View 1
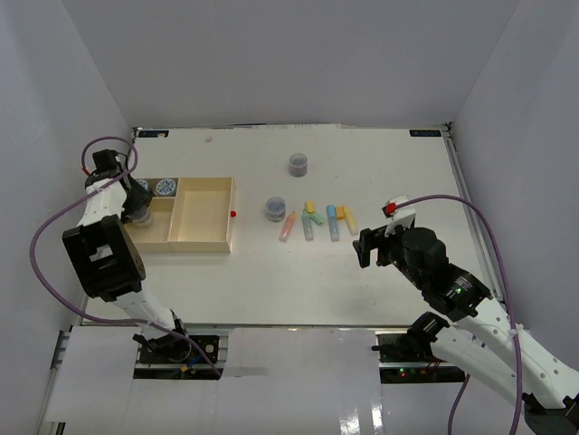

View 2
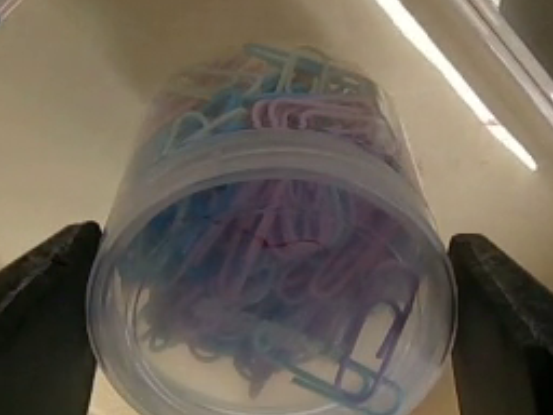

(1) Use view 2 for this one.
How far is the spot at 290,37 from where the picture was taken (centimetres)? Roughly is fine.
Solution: approximately 20 cm
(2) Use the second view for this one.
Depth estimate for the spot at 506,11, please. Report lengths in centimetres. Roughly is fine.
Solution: approximately 20 cm
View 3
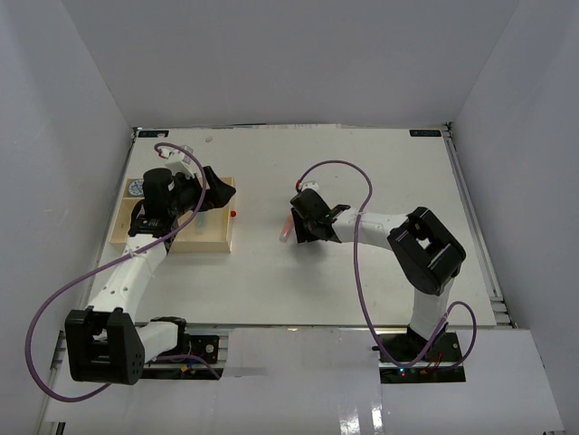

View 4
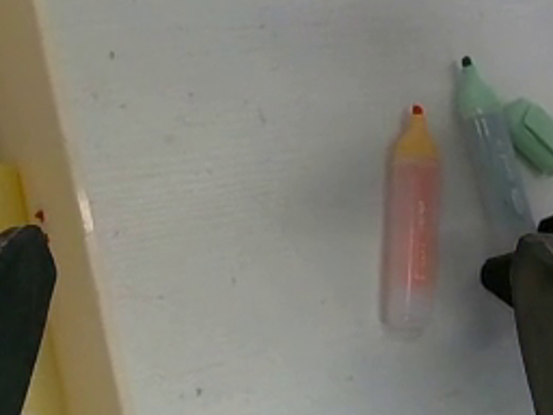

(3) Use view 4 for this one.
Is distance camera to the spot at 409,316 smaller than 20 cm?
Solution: no
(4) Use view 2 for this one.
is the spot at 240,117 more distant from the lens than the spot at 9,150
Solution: no
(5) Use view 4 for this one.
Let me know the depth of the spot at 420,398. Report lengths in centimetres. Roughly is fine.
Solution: approximately 38 cm
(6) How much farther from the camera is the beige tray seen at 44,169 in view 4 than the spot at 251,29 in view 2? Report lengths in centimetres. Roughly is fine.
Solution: 7 cm
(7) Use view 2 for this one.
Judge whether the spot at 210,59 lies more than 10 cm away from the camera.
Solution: yes
